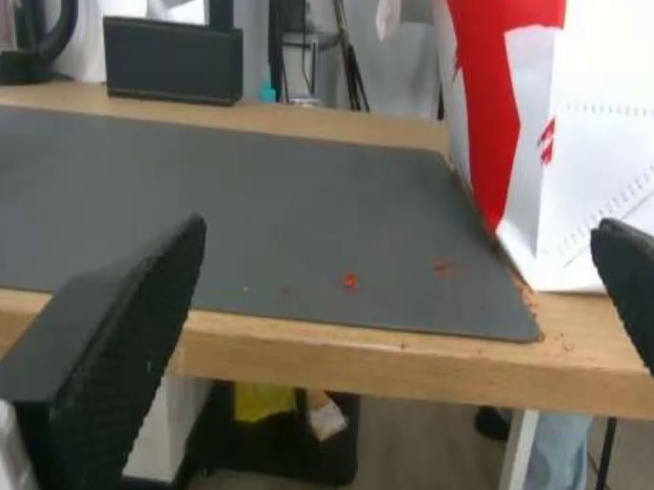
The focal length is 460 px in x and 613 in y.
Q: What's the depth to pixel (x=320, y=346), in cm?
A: Roughly 23.0 centimeters from the viewpoint.
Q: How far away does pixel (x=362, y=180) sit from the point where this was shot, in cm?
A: About 47.2 centimeters from the camera.
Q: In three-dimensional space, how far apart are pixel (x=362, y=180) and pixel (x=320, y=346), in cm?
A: Around 26.0 centimeters.
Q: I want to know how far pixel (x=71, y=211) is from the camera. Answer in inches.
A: 14.0 inches.
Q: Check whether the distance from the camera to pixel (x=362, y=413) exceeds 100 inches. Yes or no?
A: No
